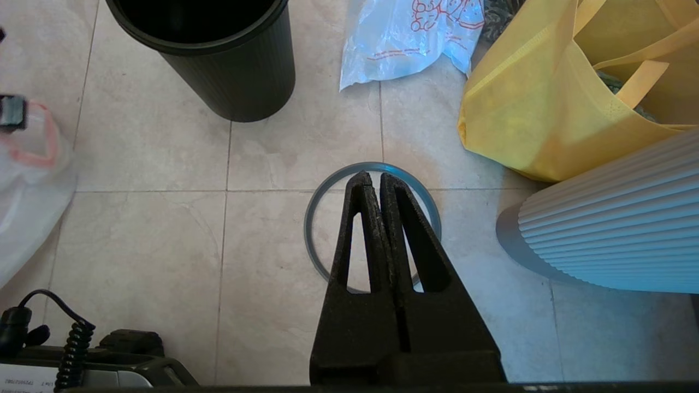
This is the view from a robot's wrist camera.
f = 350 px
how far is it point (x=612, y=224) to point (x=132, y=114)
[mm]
About 821 mm.

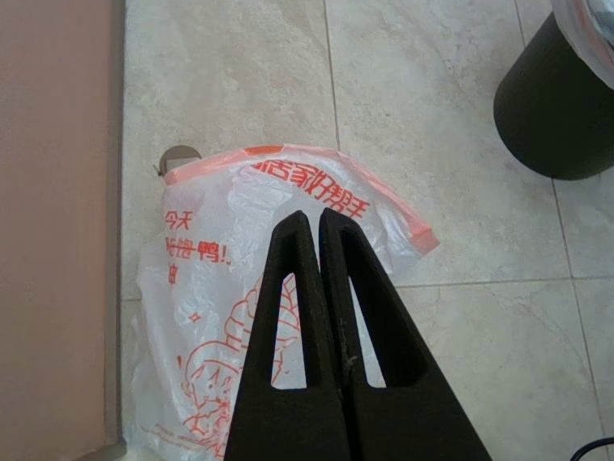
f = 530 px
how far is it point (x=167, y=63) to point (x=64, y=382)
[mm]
About 480 mm.

